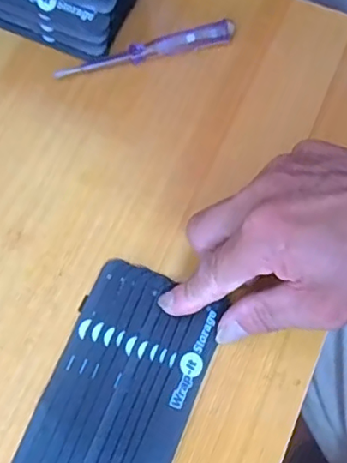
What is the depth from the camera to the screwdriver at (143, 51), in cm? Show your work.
Edge pixels: (54, 78), (234, 29)
Real size parallel to the image plane: about 12.4 cm
Size in pixels = sqrt((234 - 54)^2 + (78 - 29)^2) = 187 px
Focal length: about 560 px
Depth = focal length * real size / size in pixels = 560 * 12.4 / 187 = 37.1 cm
